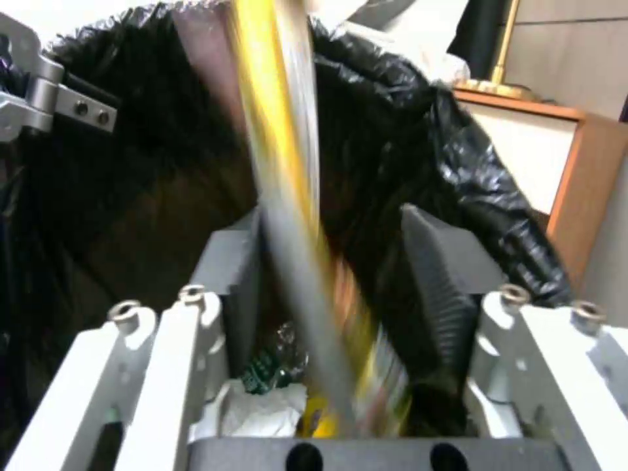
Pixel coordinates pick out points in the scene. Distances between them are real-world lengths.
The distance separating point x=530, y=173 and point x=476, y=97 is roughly 0.180 metres.
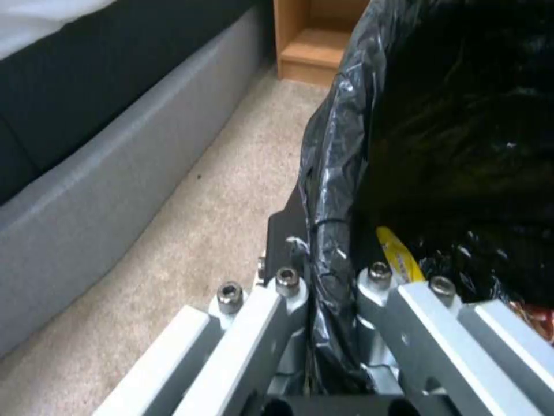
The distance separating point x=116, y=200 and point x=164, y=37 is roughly 0.253 metres.
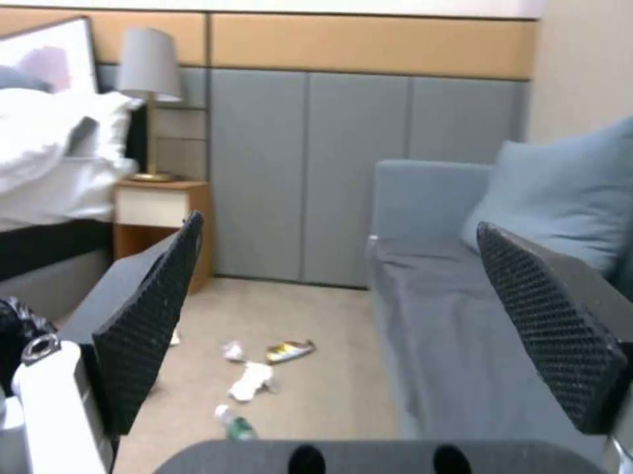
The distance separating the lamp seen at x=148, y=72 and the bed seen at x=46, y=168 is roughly 0.554 metres.
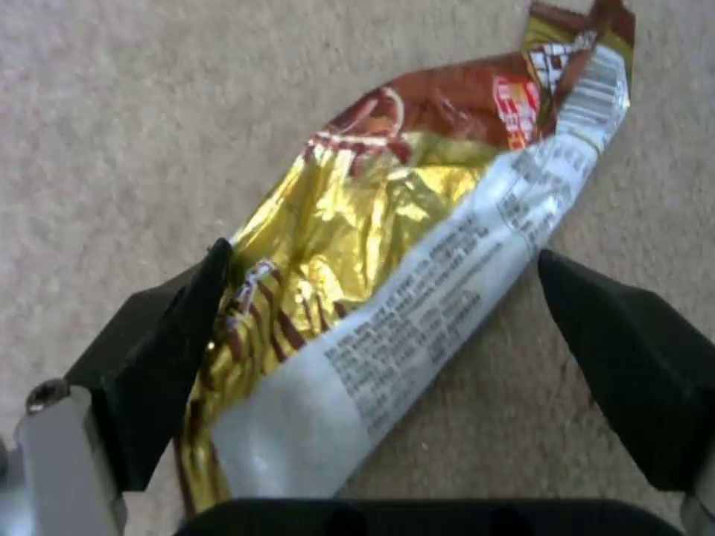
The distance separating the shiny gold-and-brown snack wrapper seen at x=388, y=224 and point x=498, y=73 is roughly 0.063 metres.
